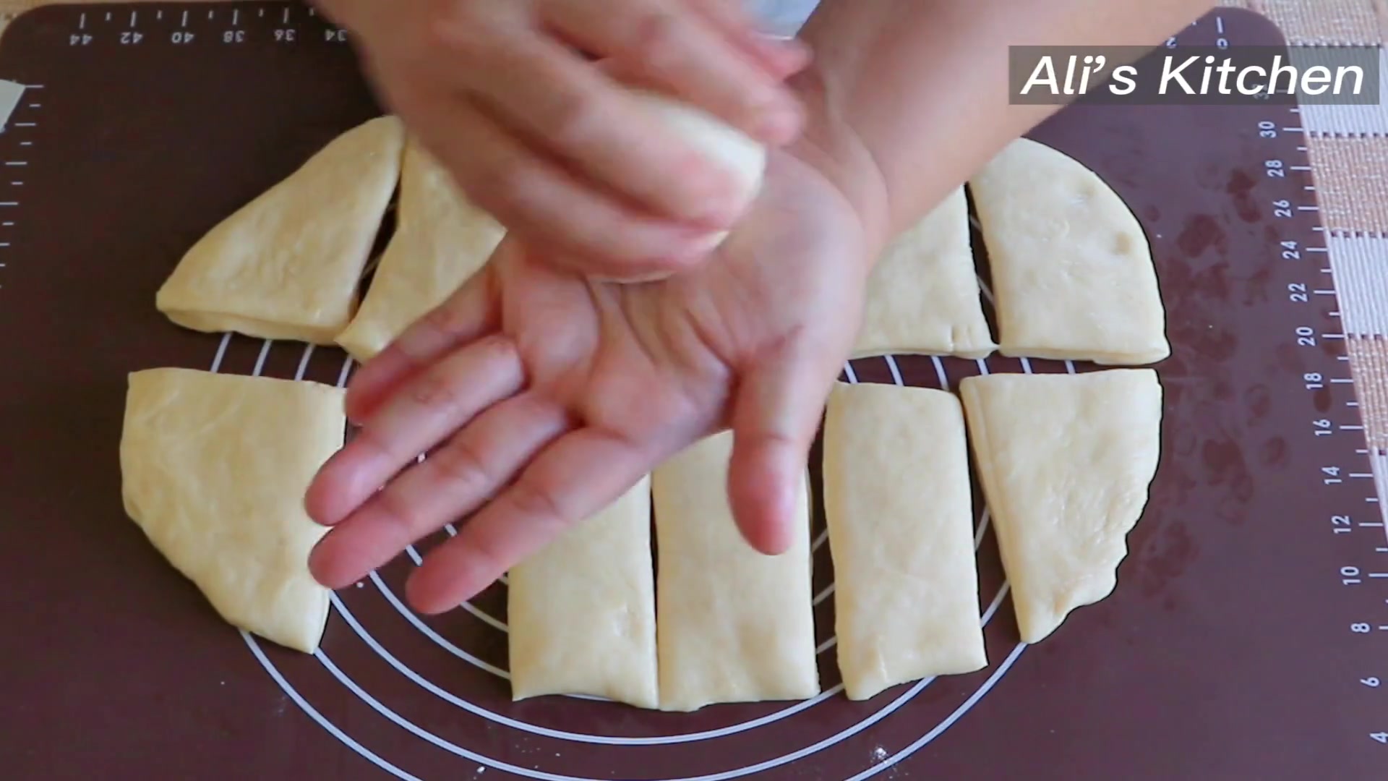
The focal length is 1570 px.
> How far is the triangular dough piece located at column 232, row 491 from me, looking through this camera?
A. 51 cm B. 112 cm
A.
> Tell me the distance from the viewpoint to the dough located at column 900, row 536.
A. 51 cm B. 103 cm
A.
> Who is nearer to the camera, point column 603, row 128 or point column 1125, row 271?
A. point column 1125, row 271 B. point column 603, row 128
B.
